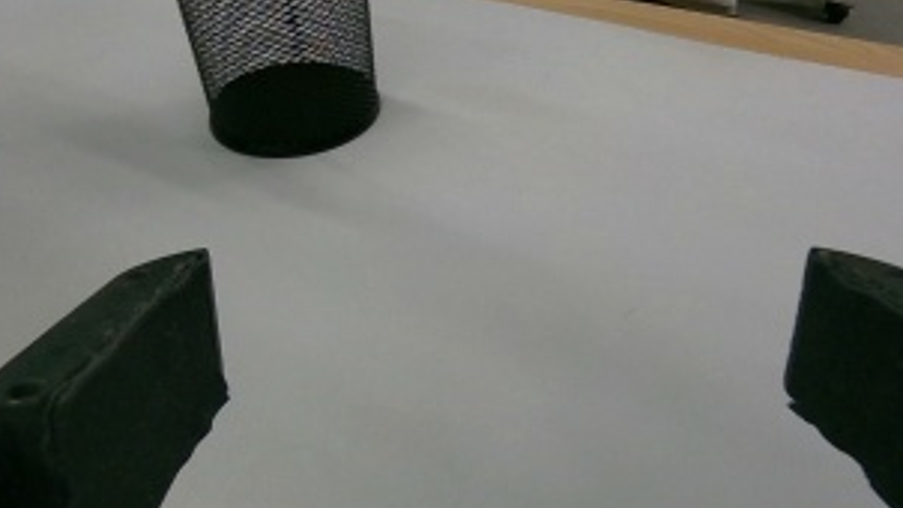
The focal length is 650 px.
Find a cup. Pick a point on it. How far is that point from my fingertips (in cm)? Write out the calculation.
Where the fingertips would meet: pixel (498, 273), depth ≈ 11.2 cm
Cup: pixel (270, 13), depth ≈ 25.1 cm
Ahead = object depth - fingertip depth = 25.1 - 11.2 = 13.9 cm
Right of the fingertips ≈ -7.7 cm
Down from the fingertips ≈ -9.2 cm
Total distance = √(ahead² + right² + down²) = √(13.9² + (-7.7)² + (-9.2)²) = 18.4 cm
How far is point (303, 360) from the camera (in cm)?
20.3
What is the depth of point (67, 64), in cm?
37.2
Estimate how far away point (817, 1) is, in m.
1.825
